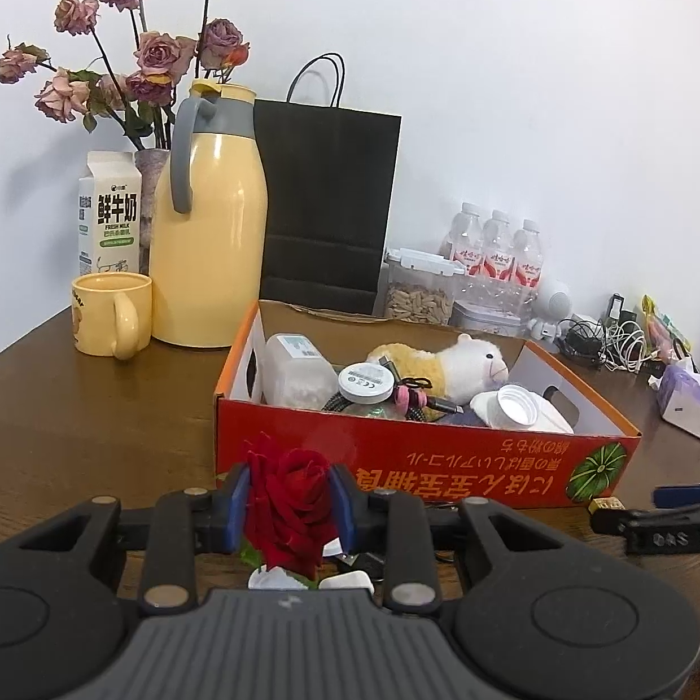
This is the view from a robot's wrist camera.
Q: Pick the larger one by real-world size: the white round bottle cap at <364, 383> or the yellow thermos jug at <210, 189>.
A: the yellow thermos jug
Q: Is the yellow thermos jug at <210, 189> to the left or right of the red cardboard box at <524, 469> in the image?
A: left
Q: Judging by the photo, is the red cardboard box at <524, 469> more to the left or more to the right than the white round bottle cap at <364, 383>?
A: right
Q: With respect to the picture, does the yellow thermos jug at <210, 189> head down or up to reach the white round bottle cap at <364, 383>?
A: down
Q: What is the depth of the yellow thermos jug at <210, 189> relative to the red cardboard box at <524, 469>, as seen from the camera: farther or closer?
A: farther
Q: Which way, up or down in the image, would the red cardboard box at <524, 469> have to slide to end up at the yellow thermos jug at <210, 189>?
A: up
